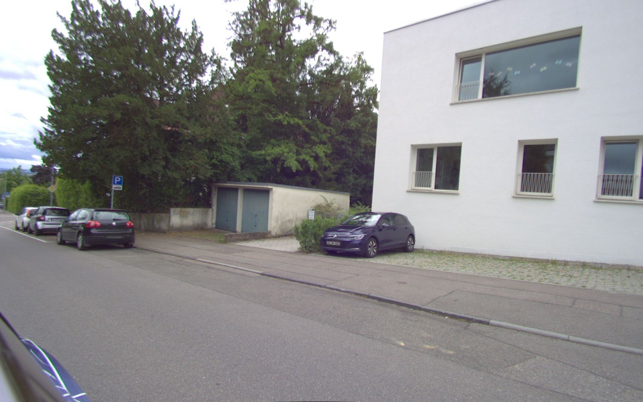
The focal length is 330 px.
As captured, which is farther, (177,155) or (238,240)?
(177,155)

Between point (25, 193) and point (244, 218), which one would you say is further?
point (25, 193)

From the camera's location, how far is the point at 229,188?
18574mm

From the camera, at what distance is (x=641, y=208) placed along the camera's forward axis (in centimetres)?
935

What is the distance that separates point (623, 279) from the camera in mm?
7391

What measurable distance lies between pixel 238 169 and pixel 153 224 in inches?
219

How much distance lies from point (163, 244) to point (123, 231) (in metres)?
1.75

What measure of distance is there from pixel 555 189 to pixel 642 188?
2043 mm

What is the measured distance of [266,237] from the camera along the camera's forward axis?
15710mm

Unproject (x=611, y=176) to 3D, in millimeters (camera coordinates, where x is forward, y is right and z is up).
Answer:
(10090, 8894, 683)

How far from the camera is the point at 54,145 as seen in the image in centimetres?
1818

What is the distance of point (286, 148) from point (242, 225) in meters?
5.38

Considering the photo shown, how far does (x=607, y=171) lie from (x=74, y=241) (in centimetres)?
1801

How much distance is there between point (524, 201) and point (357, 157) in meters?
14.5

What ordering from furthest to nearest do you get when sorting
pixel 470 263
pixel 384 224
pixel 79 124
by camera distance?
pixel 79 124
pixel 384 224
pixel 470 263

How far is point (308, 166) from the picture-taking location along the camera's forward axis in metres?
23.6

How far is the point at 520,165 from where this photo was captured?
38.2 ft

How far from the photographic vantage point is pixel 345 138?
24665 mm

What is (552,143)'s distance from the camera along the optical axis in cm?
1103

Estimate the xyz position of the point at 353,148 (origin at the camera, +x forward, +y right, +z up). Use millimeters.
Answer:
(25949, 2885, 3873)

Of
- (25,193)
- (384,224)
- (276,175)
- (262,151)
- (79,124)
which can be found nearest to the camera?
(384,224)

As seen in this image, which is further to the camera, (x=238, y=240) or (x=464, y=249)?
(x=238, y=240)

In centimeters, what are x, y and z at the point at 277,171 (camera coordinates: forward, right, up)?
(2305, -267, 193)
